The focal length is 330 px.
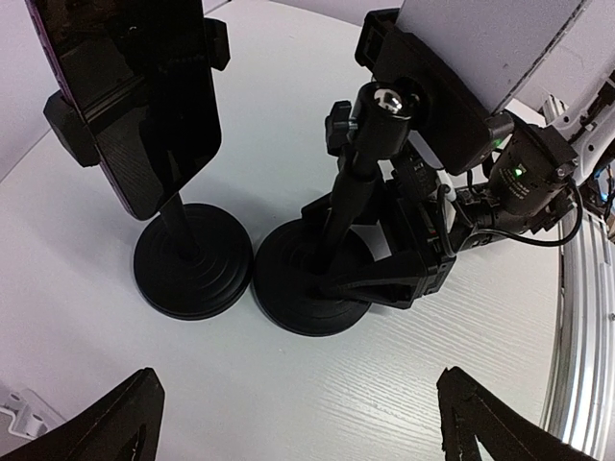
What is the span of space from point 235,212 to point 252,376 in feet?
0.516

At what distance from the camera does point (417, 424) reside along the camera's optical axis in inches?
9.19

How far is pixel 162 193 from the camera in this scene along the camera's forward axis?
16.3cm

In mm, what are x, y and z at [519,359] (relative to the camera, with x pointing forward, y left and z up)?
(268, -231, -141)

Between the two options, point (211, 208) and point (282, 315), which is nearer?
point (282, 315)

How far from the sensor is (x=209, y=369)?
0.244m

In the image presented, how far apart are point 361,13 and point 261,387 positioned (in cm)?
67.9

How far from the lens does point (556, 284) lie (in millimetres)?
317

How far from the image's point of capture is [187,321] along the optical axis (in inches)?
10.35

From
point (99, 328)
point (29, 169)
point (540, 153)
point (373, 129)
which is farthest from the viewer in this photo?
point (29, 169)

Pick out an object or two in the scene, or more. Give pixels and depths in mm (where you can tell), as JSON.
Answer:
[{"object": "tilted phone", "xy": [490, 49]}, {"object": "dark phone", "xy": [135, 86], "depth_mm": 114}]

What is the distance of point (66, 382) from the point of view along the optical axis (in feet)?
0.710

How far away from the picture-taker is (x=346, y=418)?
234mm

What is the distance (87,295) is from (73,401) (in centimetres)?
10.2

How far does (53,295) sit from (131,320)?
0.308ft

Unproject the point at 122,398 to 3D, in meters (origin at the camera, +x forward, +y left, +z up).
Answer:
(0.071, 0.048, -0.047)

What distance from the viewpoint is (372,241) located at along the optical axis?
32.1 cm

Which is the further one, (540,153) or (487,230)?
(487,230)
